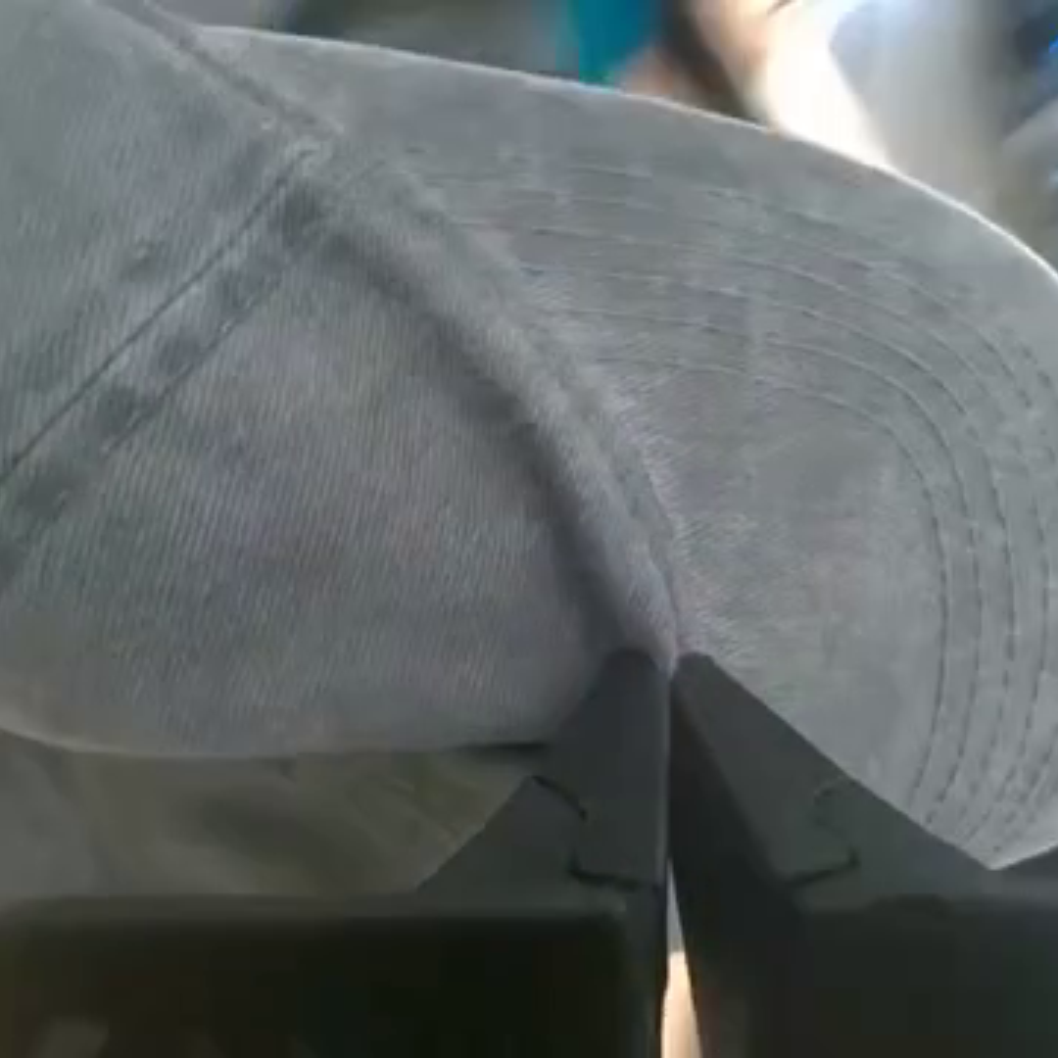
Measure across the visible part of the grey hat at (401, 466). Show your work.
Physical size ≈ 8.4 cm
Endpoints: (373, 752), (443, 62)
Apparent size = √((443 − 373)² + (752 − 62)²) = 694 px
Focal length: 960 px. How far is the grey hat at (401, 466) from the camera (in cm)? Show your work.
Depth = focal length × physical size / apparent size = 960 × 8.4 / 694 = 11.6 cm
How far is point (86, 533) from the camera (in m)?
0.108
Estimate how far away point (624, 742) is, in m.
0.080
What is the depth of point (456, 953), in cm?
3.4
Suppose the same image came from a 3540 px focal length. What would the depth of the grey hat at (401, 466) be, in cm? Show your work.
Depth = focal length × physical size / apparent size = 3540 × 8.4 / 694 = 42.8 cm
